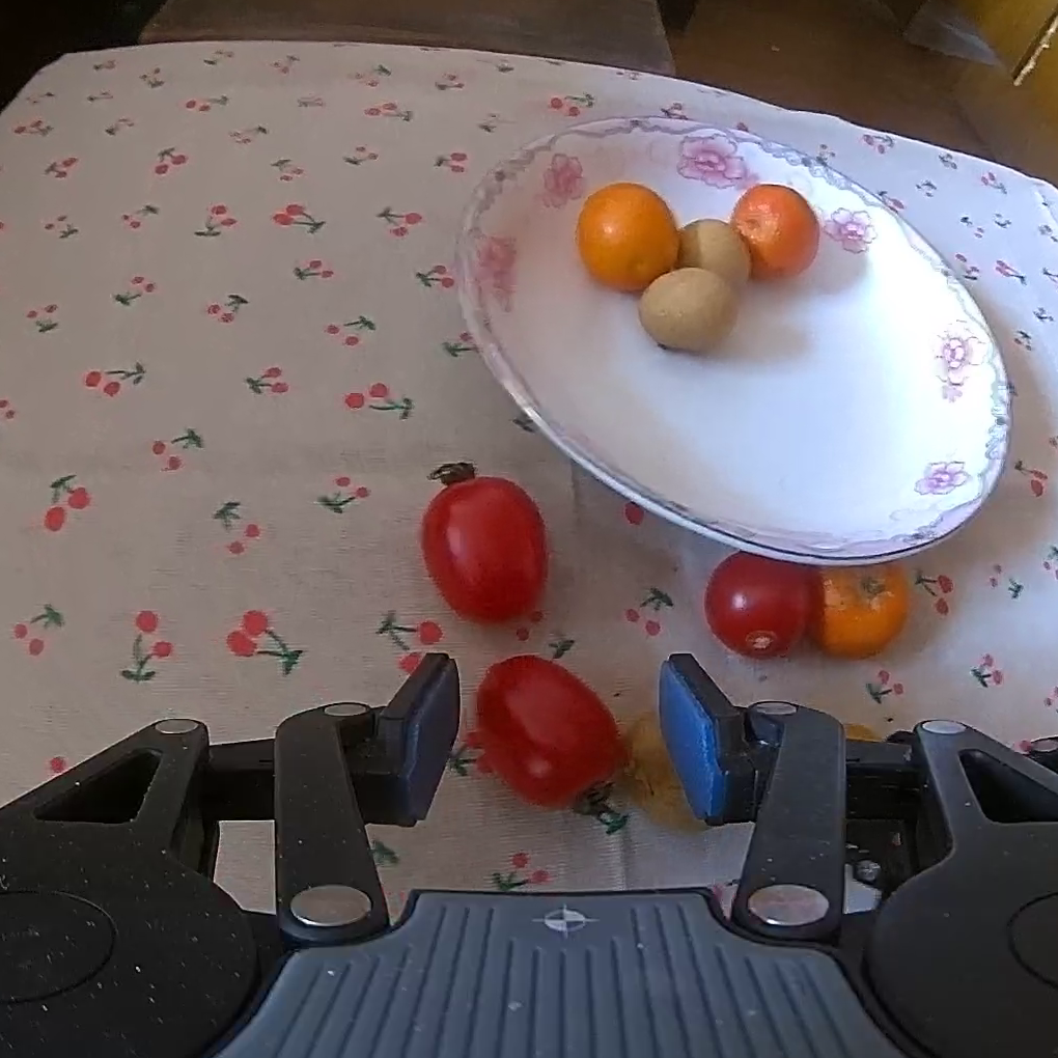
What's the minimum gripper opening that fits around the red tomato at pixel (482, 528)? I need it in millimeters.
Around 29 millimeters
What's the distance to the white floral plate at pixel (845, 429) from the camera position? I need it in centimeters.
Around 24.3 centimeters
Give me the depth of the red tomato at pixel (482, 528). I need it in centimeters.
Around 17.8 centimeters
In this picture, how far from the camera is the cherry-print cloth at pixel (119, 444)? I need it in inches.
Around 7.5 inches
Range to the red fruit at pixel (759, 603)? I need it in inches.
Around 7.4 inches
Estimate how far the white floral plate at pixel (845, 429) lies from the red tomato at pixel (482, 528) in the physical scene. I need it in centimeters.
Around 13.2 centimeters
